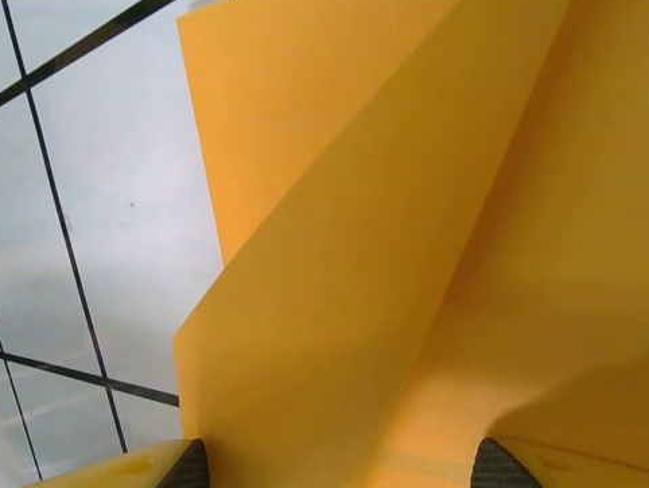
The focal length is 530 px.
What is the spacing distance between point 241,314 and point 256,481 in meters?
0.033

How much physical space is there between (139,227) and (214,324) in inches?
2.25

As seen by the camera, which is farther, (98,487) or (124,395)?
(124,395)

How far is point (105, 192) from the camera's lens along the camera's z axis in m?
0.152

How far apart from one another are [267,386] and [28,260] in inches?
5.79

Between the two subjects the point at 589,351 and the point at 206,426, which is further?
the point at 206,426

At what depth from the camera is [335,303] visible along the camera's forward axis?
8.7 centimetres

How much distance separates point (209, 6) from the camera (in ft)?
0.355

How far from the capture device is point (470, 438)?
91 millimetres

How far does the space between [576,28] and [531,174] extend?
19mm

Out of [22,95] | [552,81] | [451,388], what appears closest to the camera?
[552,81]

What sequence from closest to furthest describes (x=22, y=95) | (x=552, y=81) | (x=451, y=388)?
(x=552, y=81), (x=451, y=388), (x=22, y=95)

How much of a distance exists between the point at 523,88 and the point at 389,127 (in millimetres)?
19

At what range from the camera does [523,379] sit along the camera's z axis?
3.24 inches

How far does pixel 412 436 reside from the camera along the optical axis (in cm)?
9.9

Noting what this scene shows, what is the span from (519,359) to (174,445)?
5.7 cm

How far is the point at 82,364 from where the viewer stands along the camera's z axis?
0.627 feet

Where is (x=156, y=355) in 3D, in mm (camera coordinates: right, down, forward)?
(-49, 33, 155)

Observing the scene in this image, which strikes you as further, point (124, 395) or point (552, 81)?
point (124, 395)

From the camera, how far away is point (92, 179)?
155 mm

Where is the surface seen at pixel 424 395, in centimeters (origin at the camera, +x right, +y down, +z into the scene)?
(1.8, 2.8, 9.5)

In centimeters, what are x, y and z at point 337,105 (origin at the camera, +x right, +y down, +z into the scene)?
(0.2, -2.4, 9.3)

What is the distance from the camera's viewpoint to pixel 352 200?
0.275 feet
